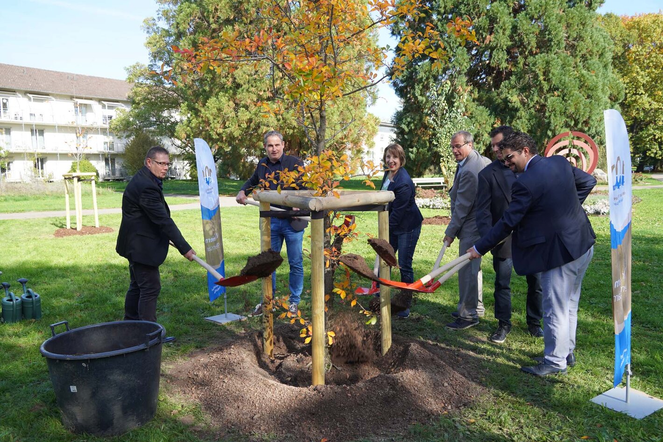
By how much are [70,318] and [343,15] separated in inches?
178

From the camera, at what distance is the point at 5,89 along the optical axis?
156 ft

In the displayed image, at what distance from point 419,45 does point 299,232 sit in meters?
2.55

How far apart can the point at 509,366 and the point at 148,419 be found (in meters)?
2.95

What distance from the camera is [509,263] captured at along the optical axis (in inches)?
191

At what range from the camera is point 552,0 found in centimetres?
2003

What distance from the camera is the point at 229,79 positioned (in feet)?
74.5

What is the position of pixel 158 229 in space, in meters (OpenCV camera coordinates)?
(-1.63, 0.08, 4.45)

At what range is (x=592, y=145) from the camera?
8961 millimetres

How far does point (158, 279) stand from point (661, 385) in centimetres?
439

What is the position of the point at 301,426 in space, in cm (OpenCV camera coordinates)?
(-20, 136, 311)

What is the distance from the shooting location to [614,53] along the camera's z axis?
33750 millimetres

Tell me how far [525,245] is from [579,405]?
123 cm

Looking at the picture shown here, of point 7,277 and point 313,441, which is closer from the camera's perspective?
point 313,441

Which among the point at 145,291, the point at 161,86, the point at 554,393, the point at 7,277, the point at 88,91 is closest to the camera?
the point at 554,393

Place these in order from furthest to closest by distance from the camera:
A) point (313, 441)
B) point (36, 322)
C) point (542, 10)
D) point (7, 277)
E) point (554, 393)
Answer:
point (542, 10), point (7, 277), point (36, 322), point (554, 393), point (313, 441)

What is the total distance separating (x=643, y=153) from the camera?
40.5 metres

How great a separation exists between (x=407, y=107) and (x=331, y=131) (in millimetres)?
4597

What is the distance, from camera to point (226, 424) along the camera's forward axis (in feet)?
10.6

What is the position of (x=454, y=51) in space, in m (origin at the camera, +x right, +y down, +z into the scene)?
(5.57, -7.69, 21.30)

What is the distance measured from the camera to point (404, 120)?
22.5 metres

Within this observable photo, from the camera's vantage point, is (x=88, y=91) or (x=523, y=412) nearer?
(x=523, y=412)

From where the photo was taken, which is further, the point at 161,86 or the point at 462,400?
the point at 161,86
